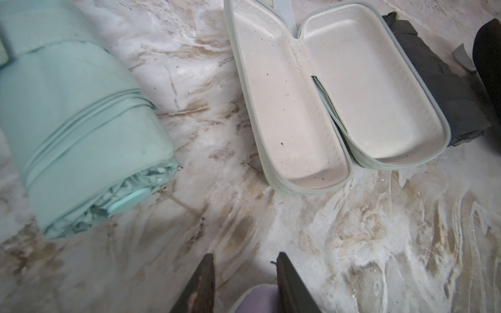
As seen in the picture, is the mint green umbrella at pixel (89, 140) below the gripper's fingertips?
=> no
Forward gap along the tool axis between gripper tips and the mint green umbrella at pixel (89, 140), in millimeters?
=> 16
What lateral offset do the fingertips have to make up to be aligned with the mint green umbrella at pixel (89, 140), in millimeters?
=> left 74
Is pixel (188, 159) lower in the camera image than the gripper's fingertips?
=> no
